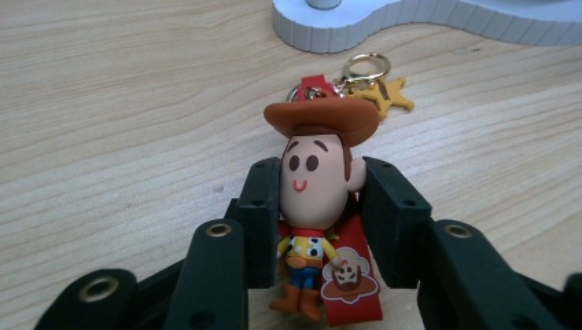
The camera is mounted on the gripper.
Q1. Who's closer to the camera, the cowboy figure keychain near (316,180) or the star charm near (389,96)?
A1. the cowboy figure keychain

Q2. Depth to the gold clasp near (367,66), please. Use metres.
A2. 0.232 m

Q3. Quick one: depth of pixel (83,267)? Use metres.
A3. 0.148 m

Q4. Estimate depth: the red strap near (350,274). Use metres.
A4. 0.091 m

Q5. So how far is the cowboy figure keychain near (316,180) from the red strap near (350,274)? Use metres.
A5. 0.031 m

